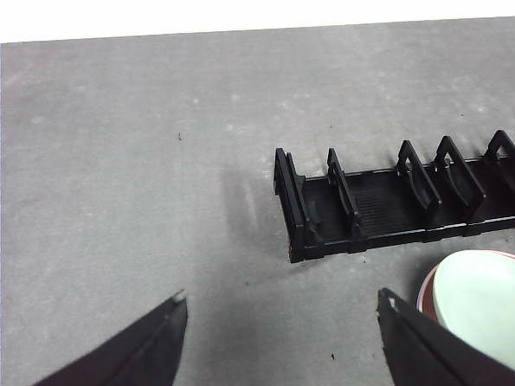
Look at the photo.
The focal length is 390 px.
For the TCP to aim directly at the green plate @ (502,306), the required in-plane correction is 24.6 centimetres to the right and 19.0 centimetres down.
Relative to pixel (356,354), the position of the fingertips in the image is higher.
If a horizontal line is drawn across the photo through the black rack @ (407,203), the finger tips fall below it.
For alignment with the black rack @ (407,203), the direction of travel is right.
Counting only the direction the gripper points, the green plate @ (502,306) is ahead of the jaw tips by 27.5 centimetres.
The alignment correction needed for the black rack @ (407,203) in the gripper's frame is 16.3 centimetres to the right and 10.6 centimetres down.
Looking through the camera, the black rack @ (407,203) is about 52.1 centimetres away.
